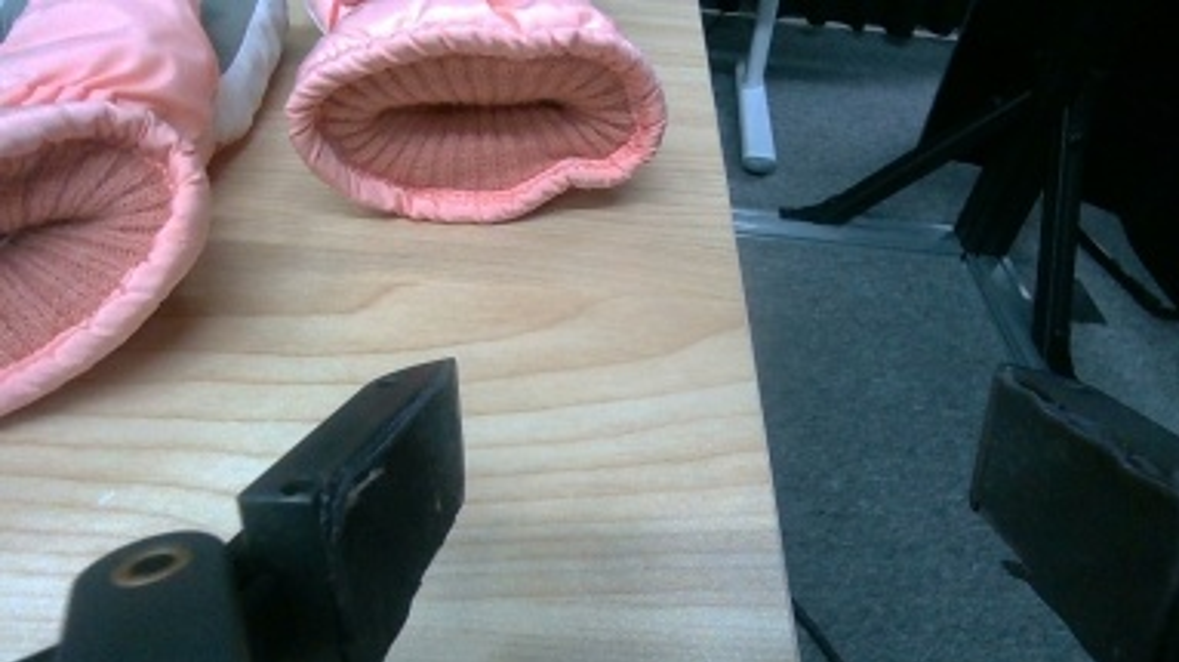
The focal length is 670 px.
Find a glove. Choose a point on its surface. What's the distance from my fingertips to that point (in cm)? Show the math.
Where the fingertips would meet: pixel (704, 407), depth ≈ 11.2 cm
Glove: pixel (472, 106), depth ≈ 18.5 cm
Forward = object depth - fingertip depth = 18.5 - 11.2 = 7.3 cm
Right of the fingertips ≈ -5.8 cm
Down from the fingertips ≈ -7.9 cm
Distance = √(forward² + right² + down²) = √(7.3² + (-5.8)² + (-7.9)²) = 12.2 cm
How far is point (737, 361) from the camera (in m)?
0.17
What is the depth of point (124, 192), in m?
0.13
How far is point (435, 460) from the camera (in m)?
0.09
